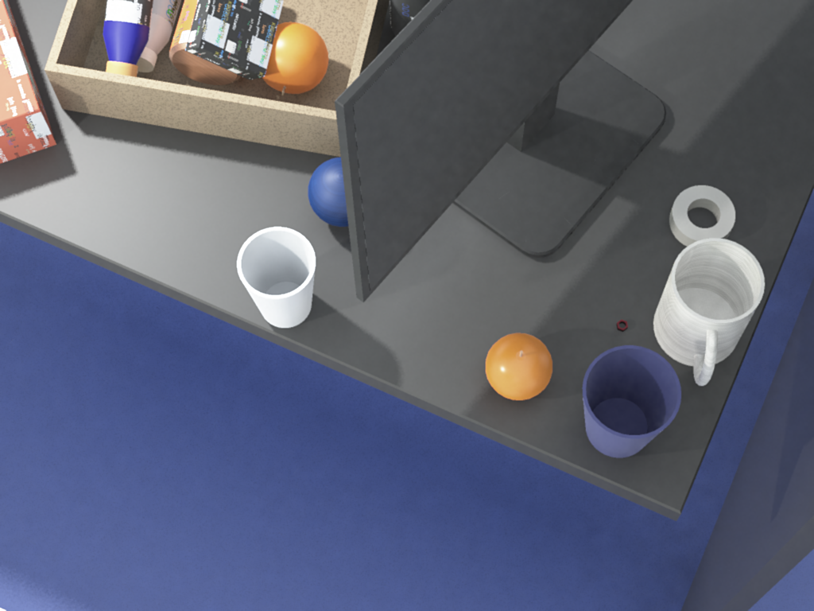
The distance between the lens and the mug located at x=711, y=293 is 1.4 metres.
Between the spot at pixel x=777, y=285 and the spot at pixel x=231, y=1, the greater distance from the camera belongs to the spot at pixel x=777, y=285.
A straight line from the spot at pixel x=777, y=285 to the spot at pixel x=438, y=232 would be 0.9 metres long.
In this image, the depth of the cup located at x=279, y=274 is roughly 1.4 metres.
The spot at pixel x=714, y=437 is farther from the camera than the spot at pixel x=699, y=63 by 0.6 metres.
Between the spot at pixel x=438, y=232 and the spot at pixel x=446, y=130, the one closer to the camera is the spot at pixel x=446, y=130.
